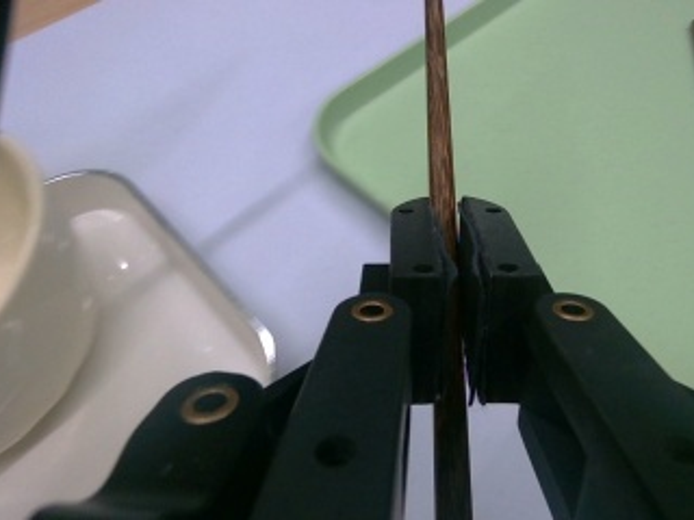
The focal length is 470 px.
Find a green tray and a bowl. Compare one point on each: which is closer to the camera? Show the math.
Green tray: at (584, 141), depth ~ 23.1 cm
Bowl: at (29, 300), depth ~ 12.3 cm
Depths: 12.3 < 23.1
Closer to the camera: bowl
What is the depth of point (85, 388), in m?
0.17
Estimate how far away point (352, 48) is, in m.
0.28
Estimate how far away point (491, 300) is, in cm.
8.3
